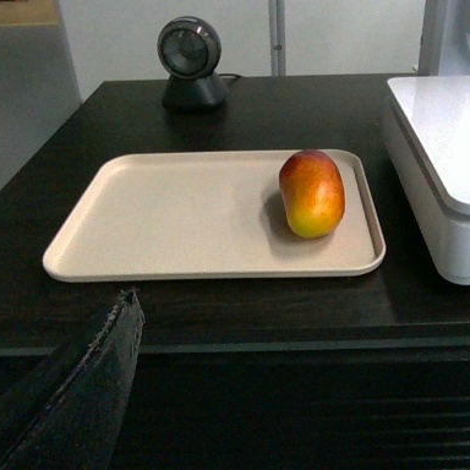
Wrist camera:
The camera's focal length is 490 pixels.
The lateral correction needed for the beige tray is to the left.
In the gripper's forward direction, the gap from the tips to the mango measures thirty centimetres.
The remaining forward travel before the fingers are even with the beige tray is thirty-two centimetres.
